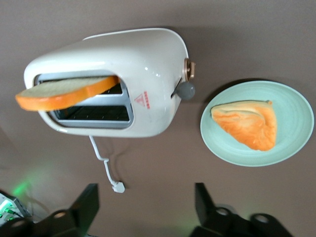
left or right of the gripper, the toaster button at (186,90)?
right
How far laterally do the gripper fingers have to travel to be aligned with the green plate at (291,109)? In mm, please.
250 right
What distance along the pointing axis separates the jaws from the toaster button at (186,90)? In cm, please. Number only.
9.9
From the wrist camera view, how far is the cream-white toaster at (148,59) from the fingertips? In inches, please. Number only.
5.5
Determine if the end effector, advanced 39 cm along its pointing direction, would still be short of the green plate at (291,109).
no
